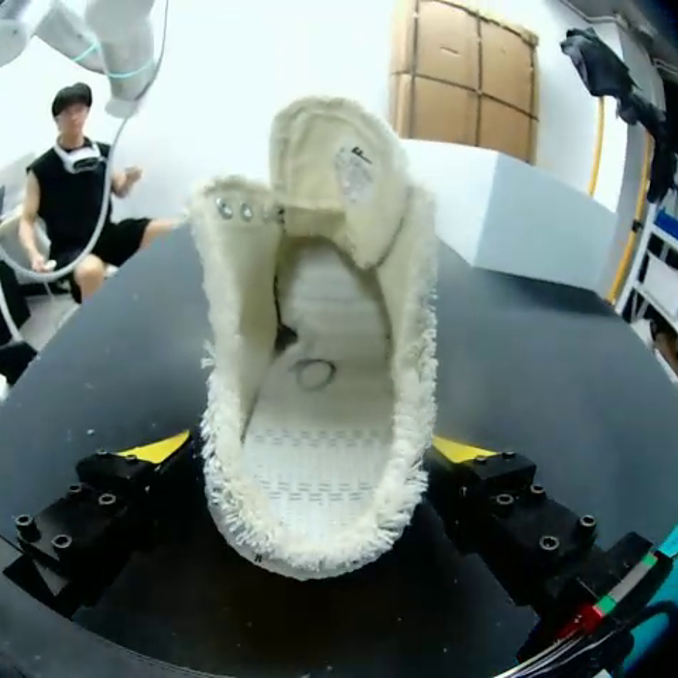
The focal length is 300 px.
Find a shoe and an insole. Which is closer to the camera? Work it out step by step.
Shoe: pixel (302, 382), depth ≈ 14.3 cm
Insole: pixel (318, 437), depth ≈ 11.7 cm
Depths: 11.7 < 14.3
Closer: insole
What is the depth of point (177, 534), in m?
0.086
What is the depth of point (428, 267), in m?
0.093
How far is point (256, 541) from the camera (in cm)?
6.2
